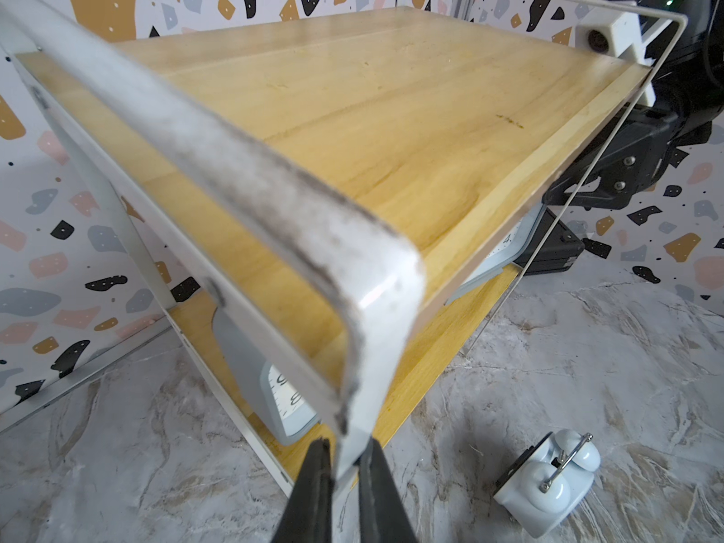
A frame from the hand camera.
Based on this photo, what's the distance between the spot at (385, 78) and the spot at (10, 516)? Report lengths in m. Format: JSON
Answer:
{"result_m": 0.475}
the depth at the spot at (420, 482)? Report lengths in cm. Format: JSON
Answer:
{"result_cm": 32.7}
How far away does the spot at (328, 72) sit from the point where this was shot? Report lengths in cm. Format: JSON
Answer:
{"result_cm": 14.5}
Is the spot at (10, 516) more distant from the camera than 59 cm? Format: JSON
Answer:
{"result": false}
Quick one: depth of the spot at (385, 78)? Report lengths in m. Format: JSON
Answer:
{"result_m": 0.148}
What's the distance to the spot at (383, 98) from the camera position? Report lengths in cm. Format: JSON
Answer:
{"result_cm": 13.1}
